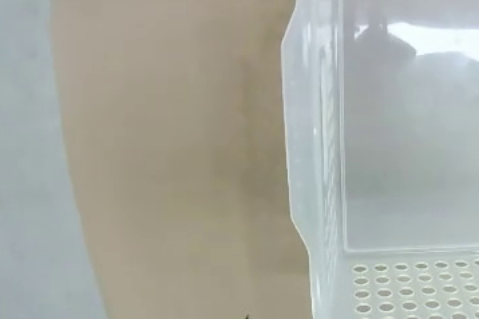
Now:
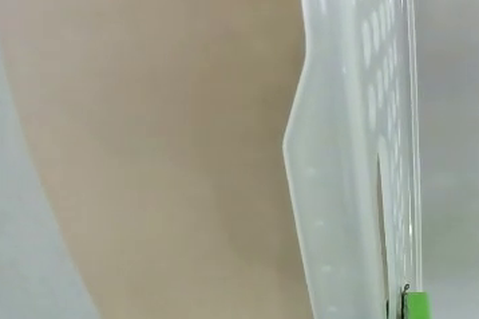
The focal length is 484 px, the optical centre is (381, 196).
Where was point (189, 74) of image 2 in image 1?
[192, 43]
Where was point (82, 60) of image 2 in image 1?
[117, 29]
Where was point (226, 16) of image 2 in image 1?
[221, 8]
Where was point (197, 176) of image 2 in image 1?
[186, 113]
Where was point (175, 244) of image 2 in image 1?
[161, 166]
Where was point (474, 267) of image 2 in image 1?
[368, 184]
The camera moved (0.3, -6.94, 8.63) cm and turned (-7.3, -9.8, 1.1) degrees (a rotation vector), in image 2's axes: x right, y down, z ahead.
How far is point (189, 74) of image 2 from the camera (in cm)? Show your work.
In image 1: (192, 43)
Lens distortion: too large to triangulate
Depth by eye ~ 15.2 cm
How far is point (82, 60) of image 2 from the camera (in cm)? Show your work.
In image 1: (117, 29)
Lens distortion: too large to triangulate
Depth by eye ~ 15.0 cm
